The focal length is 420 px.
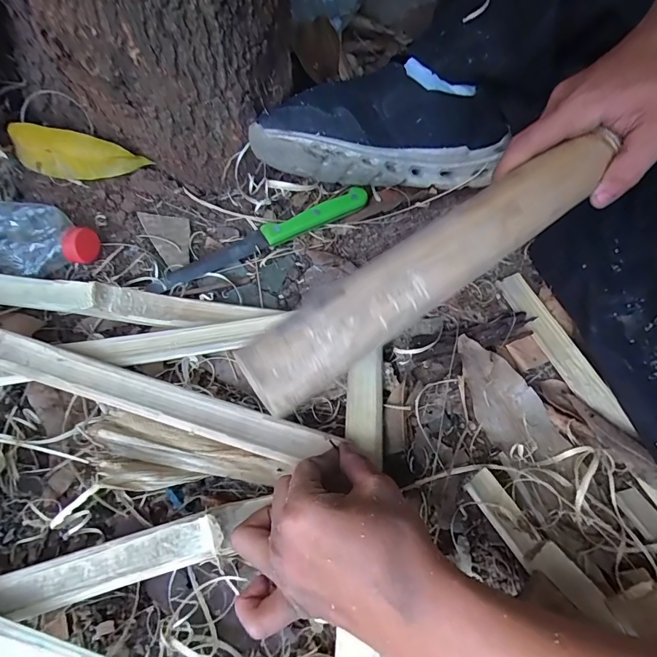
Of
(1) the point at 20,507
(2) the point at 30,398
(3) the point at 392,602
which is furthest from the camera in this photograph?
(2) the point at 30,398

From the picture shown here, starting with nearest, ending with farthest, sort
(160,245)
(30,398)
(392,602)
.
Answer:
(392,602) < (30,398) < (160,245)

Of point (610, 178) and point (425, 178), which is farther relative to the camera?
point (425, 178)

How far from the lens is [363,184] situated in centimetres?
43.1

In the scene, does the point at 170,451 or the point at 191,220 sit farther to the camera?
the point at 191,220

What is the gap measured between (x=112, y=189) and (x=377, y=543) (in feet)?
1.34

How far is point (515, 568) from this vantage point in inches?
11.27

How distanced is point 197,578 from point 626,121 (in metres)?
0.40

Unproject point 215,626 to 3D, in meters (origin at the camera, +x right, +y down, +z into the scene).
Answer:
(-0.071, 0.186, 0.262)

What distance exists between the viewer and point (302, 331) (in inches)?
8.51

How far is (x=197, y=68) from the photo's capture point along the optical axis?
1.097 feet

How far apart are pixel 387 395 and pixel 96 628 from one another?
252 millimetres

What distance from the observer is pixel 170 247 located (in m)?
0.41

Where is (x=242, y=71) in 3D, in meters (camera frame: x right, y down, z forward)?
(-0.073, -0.216, 0.353)

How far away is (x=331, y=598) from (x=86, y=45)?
41.9cm

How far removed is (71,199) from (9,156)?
79mm

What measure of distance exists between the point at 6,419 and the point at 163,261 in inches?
7.00

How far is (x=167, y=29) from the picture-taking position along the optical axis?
0.31 meters

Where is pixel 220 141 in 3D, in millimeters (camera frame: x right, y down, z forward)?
(-101, -174, 391)

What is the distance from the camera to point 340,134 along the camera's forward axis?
14.83 inches

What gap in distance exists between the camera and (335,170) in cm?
38.8

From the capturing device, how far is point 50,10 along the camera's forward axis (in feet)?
1.00

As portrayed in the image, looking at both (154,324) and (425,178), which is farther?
(425,178)
